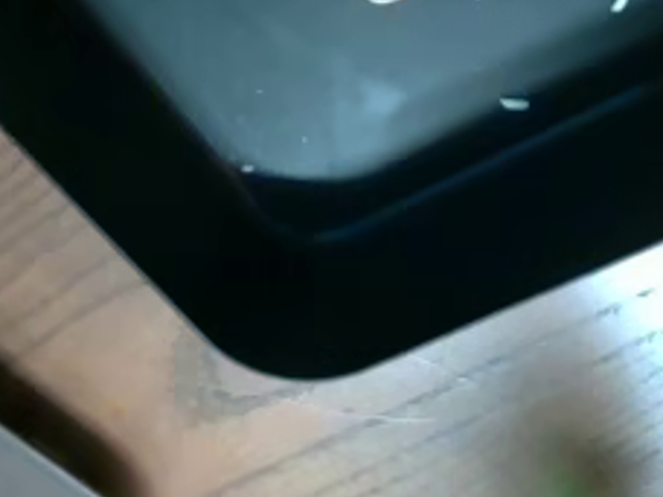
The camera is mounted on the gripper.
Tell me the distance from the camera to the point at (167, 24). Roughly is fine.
21 cm.
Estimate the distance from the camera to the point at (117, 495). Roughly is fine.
31 cm.
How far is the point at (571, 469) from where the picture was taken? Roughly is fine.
29 cm.
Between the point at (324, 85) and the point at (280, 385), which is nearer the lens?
The point at (324, 85).
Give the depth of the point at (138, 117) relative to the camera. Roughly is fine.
21 cm.
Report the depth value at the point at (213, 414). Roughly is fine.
29 cm.
